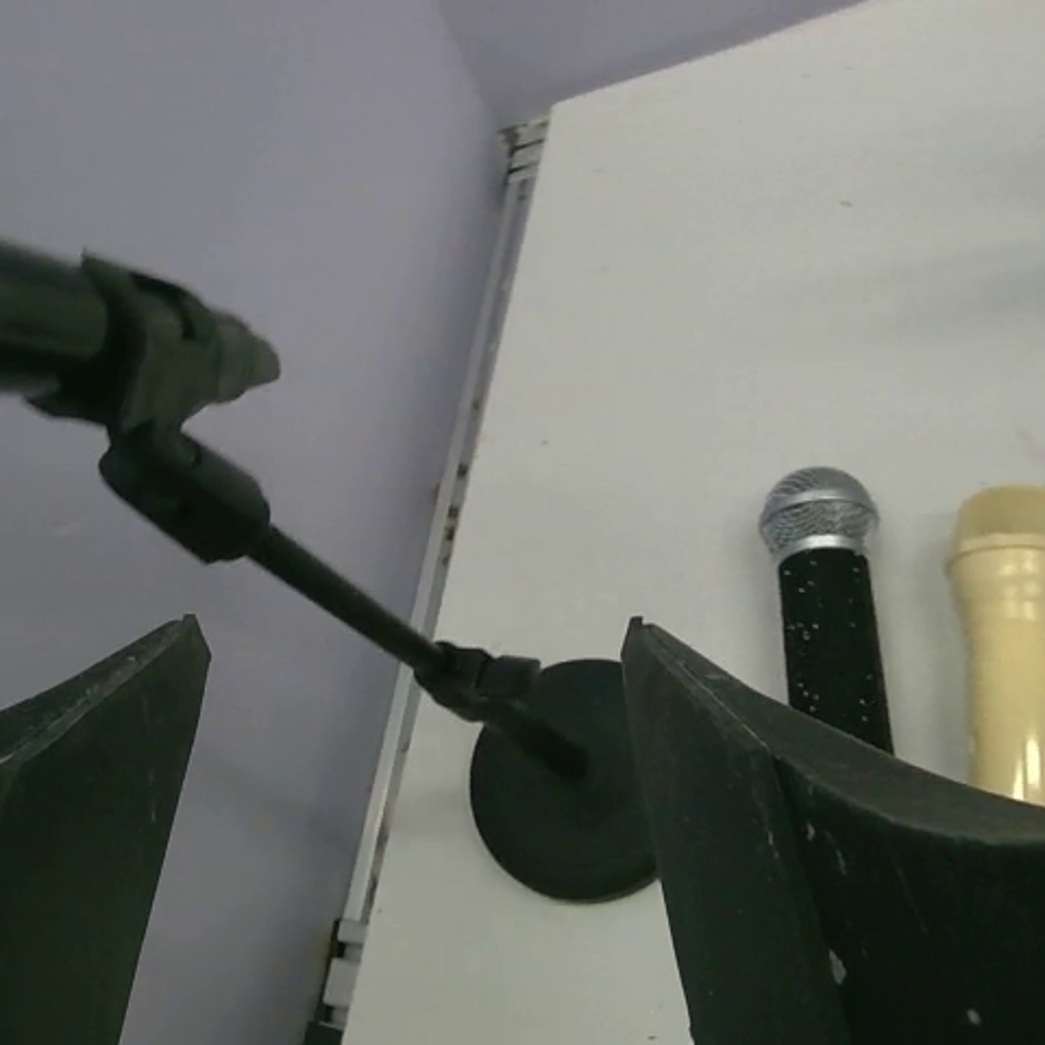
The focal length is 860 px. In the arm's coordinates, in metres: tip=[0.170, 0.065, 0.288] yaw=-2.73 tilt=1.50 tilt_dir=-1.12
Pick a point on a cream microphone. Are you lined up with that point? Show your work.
Cream microphone: pixel (1017, 554)
Spot straight below the gripper: (725, 924)
Gap right in the image ≈ 0.144 m
Gap up in the image ≈ 0.114 m
Image right, in the arm's axes = (cos(yaw), sin(yaw)) = (cos(-2.73), sin(-2.73)) = (-0.916, -0.400)
Image up, in the arm's axes = (-sin(yaw), cos(yaw)) = (0.400, -0.916)
Move = gap right × image right + gap up × image up = 0.144 × (-0.916, -0.400) + 0.114 × (0.400, -0.916) = (-0.086, -0.162) m
Target = tip + move = (0.170, 0.065) + (-0.086, -0.162) = (0.084, -0.097) m
Length of the move = √((-0.086)² + (-0.162)²) = 0.183 m
Lined up (within 0.02 m)? 0.183 ≥ 0.02, so no
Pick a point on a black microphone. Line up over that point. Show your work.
Black microphone: pixel (819, 517)
Spot straight below the gripper: (725, 924)
Gap right in the image ≈ 0.078 m
Gap up in the image ≈ 0.152 m
Image right, in the arm's axes = (cos(yaw), sin(yaw)) = (cos(-2.73), sin(-2.73)) = (-0.916, -0.400)
Image up, in the arm's axes = (-sin(yaw), cos(yaw)) = (0.400, -0.916)
Move = gap right × image right + gap up × image up = 0.078 × (-0.916, -0.400) + 0.152 × (0.400, -0.916) = (-0.011, -0.170) m
Target = tip + move = (0.170, 0.065) + (-0.011, -0.170) = (0.159, -0.105) m
Length of the move = √((-0.011)² + (-0.170)²) = 0.170 m
Lined up to begin with (within 0.02 m)? 0.170 ≥ 0.02, so no
